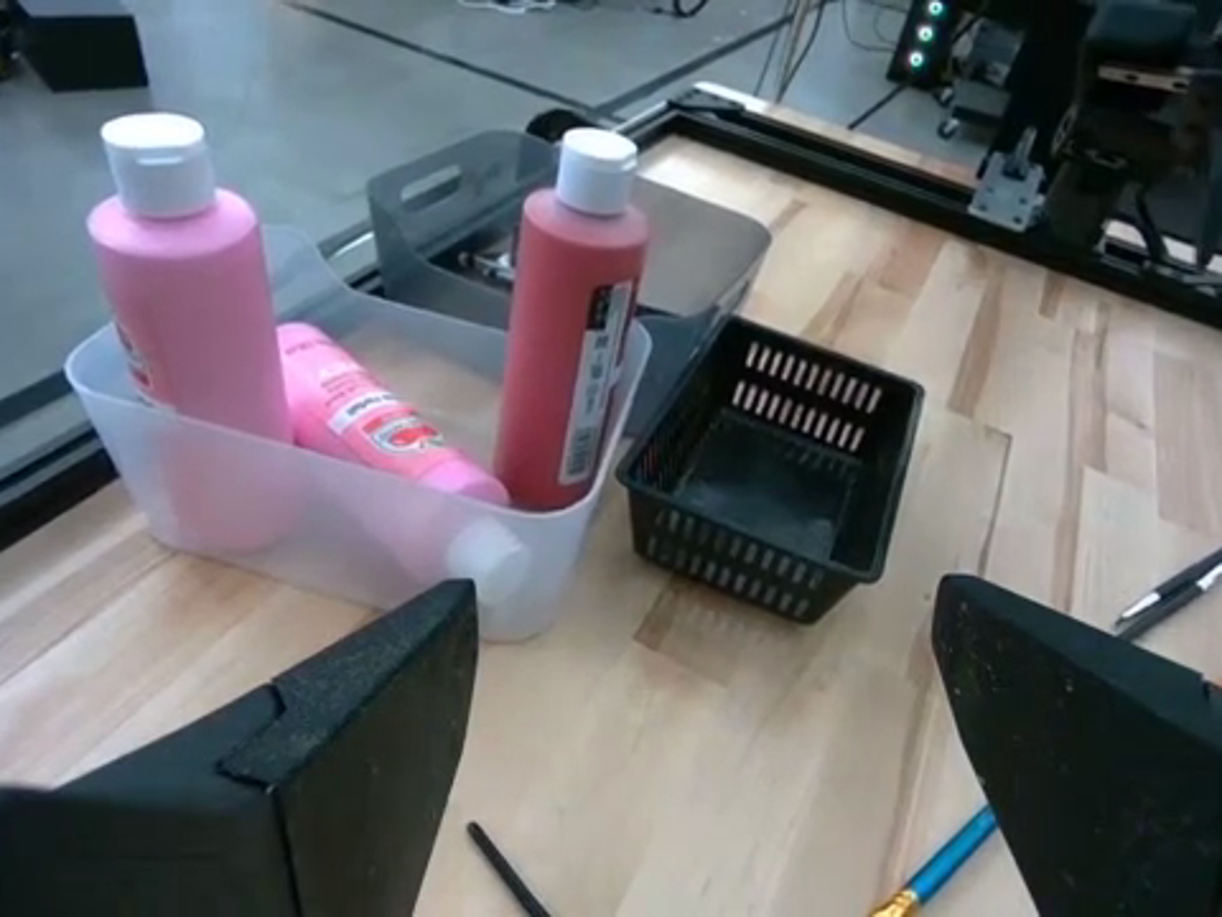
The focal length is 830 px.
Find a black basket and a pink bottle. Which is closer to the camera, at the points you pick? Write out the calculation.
Black basket: pixel (765, 469), depth: about 43.8 cm
Pink bottle: pixel (584, 230), depth: about 29.8 cm
Compare the depths: 29.8 < 43.8
Closer to the camera: pink bottle
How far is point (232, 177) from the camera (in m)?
2.442
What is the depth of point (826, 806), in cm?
29.7
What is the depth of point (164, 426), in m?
0.281
